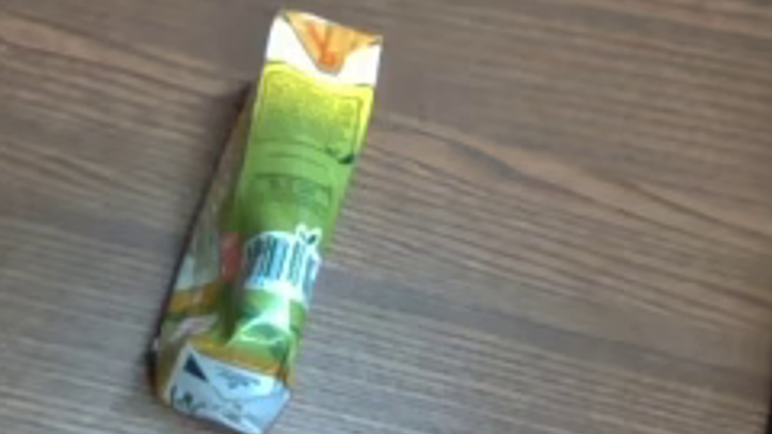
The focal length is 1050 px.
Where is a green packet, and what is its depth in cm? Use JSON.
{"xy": [226, 348], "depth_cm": 31.0}
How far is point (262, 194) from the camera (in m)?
0.324
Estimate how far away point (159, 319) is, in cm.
35.9
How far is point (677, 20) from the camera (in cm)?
46.7
